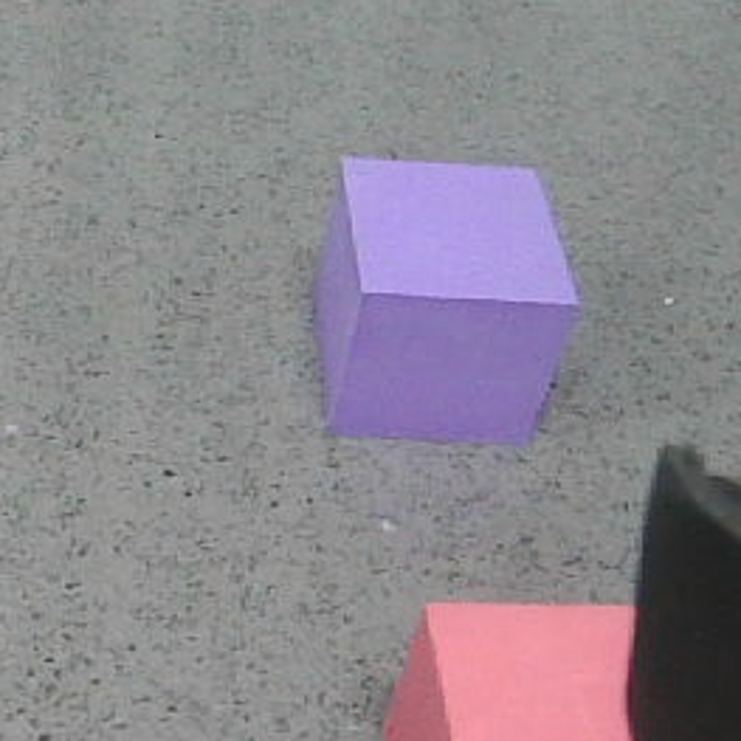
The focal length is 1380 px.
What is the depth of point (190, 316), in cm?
44.9
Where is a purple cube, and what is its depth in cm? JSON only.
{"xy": [443, 285], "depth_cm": 37.9}
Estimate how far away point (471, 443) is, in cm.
41.5
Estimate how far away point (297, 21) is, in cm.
58.7
